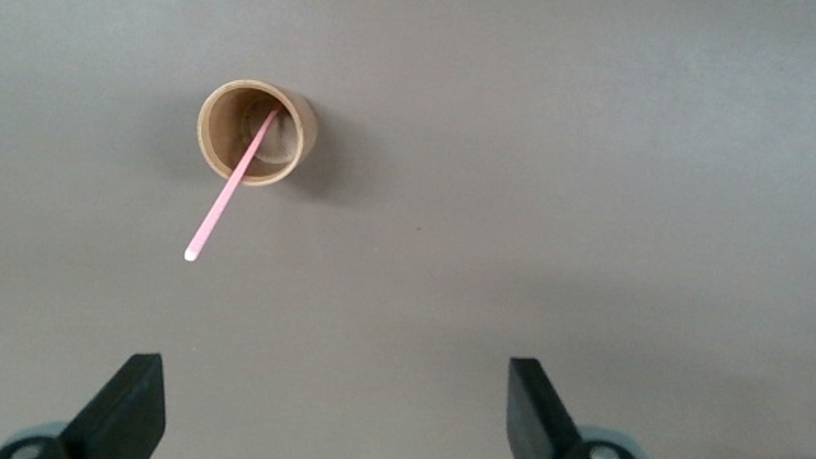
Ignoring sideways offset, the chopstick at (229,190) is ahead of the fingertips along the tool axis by 0.27 metres.
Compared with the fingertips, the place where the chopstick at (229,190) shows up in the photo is higher.
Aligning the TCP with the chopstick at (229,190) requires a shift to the left.
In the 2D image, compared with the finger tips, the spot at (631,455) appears lower.
